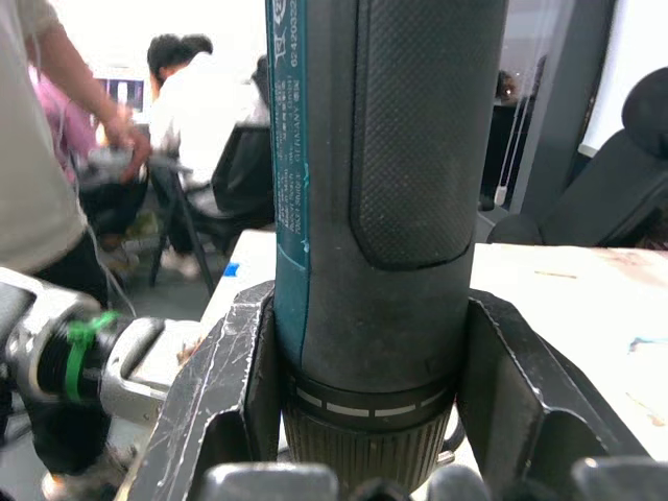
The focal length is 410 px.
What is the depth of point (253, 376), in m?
0.062
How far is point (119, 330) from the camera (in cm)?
24.1
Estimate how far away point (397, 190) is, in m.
0.059
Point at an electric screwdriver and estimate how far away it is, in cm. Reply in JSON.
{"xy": [381, 86], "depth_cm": 5.5}
